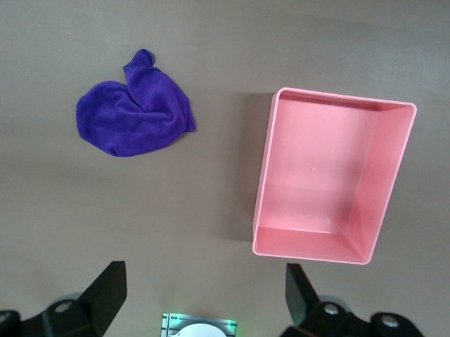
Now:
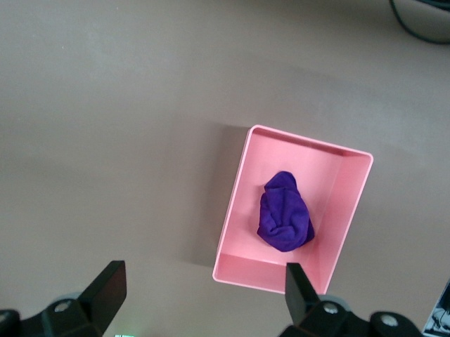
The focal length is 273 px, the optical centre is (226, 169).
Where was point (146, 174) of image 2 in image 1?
[172, 155]
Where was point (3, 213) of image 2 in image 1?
[42, 209]
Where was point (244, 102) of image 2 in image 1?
[265, 65]
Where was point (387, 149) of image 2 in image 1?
[429, 97]
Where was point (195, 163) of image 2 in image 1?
[221, 138]
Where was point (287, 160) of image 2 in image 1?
[318, 123]
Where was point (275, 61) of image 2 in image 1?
[295, 14]
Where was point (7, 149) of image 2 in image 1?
[34, 147]
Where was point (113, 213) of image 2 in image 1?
[145, 198]
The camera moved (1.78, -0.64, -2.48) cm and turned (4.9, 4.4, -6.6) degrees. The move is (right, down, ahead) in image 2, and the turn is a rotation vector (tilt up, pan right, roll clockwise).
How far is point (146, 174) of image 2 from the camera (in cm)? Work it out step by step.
Match in image 1: (172, 155)
Lens distortion: small
Corrected for the turn = (172, 155) rotated by (-4.9, -4.4, 6.6) degrees = (151, 171)
Shift in x = 151 − 146 = 5 px, too small to triangulate
Depth by eye ≈ 59.9 cm
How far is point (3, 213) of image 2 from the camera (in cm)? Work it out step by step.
Match in image 1: (42, 209)
Lens distortion: small
Corrected for the turn = (42, 209) rotated by (-4.9, -4.4, 6.6) degrees = (2, 212)
Shift in x = 2 − 3 = -1 px, too small to triangulate
Depth by eye ≈ 60.4 cm
